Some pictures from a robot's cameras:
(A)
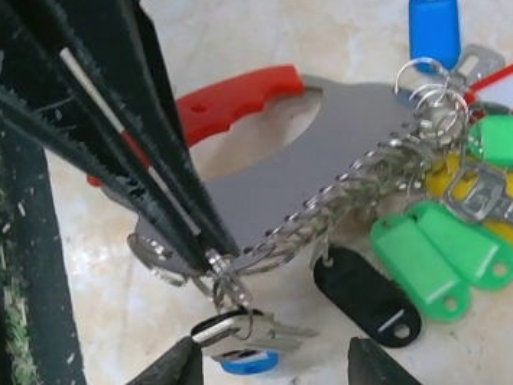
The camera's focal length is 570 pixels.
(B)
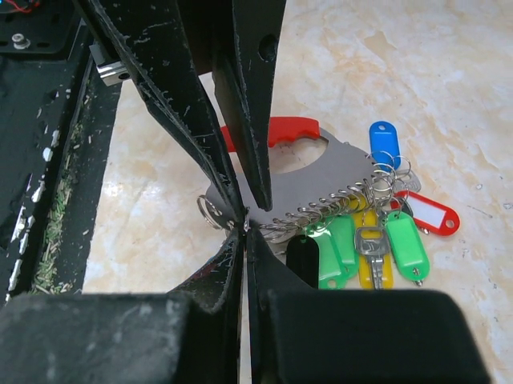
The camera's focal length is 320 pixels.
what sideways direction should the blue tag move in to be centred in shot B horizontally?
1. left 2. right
1
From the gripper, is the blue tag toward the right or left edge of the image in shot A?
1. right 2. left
1
